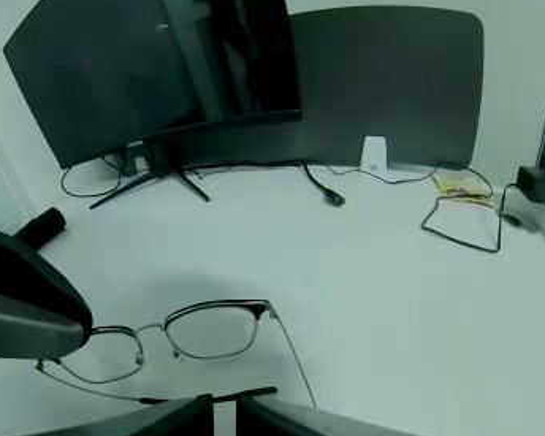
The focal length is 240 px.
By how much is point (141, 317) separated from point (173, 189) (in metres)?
0.33

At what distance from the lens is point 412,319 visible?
0.16 metres

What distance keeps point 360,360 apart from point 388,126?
36.6cm

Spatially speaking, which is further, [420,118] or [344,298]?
[420,118]

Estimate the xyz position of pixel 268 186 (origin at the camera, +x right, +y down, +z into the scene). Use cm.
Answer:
(-0.6, -5.3, 40.9)

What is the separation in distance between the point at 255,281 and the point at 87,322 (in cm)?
14.3

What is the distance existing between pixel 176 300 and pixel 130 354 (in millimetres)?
64

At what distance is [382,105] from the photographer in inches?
14.63

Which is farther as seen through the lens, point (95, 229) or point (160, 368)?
point (95, 229)

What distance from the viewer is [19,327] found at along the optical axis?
6.3 cm

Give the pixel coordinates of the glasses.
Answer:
[214, 328]

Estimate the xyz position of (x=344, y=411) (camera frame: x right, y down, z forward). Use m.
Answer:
(0.046, 0.105, 0.108)

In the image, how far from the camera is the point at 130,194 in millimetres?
494

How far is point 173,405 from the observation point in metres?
0.07

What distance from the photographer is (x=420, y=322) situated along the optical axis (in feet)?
0.52

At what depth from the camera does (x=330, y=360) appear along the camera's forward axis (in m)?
0.14

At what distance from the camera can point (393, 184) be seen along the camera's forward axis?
0.37 meters
